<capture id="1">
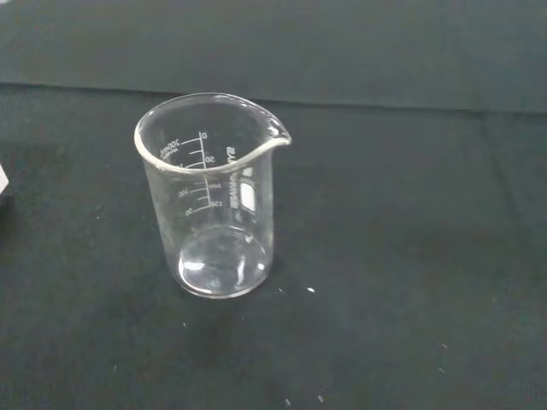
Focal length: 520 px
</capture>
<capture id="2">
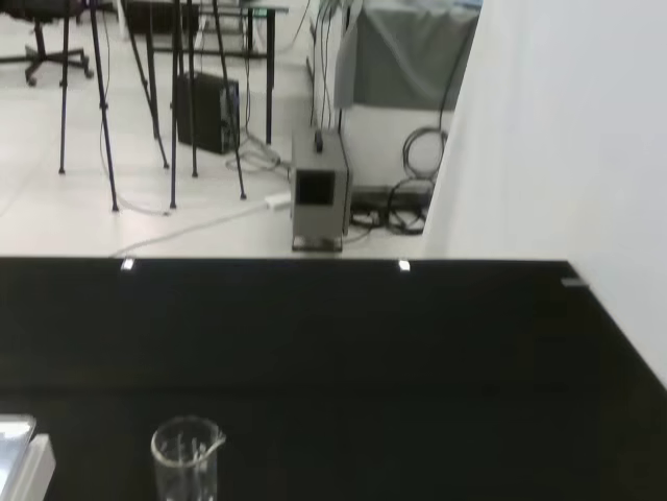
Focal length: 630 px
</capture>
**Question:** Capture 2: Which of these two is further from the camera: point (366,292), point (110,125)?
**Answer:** Point (110,125)

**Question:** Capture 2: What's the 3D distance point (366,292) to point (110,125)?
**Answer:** 287.5cm

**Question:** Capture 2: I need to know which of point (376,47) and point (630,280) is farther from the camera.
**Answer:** Point (376,47)

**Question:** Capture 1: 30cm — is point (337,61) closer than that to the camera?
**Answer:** No

